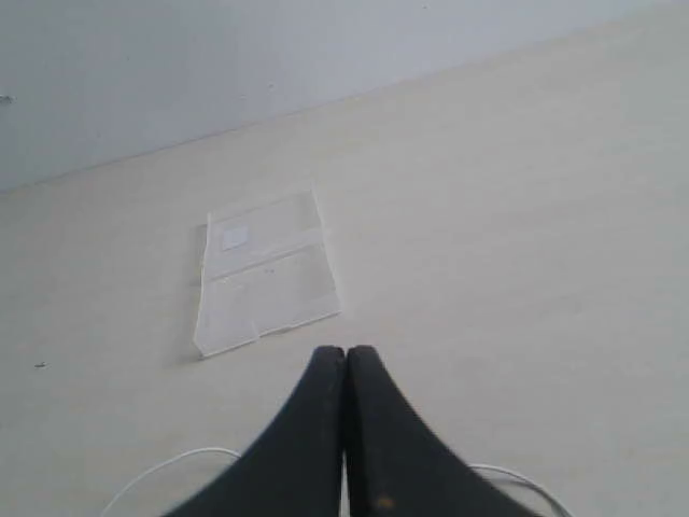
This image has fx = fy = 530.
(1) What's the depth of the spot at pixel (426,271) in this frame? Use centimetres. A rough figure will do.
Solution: 39 centimetres
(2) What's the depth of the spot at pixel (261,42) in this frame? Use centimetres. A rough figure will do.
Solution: 65 centimetres
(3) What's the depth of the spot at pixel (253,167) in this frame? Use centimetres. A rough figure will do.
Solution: 61 centimetres
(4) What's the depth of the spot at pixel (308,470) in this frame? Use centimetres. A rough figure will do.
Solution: 7 centimetres
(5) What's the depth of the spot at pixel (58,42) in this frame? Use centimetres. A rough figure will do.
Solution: 65 centimetres
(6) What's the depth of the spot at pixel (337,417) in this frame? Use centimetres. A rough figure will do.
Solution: 9 centimetres
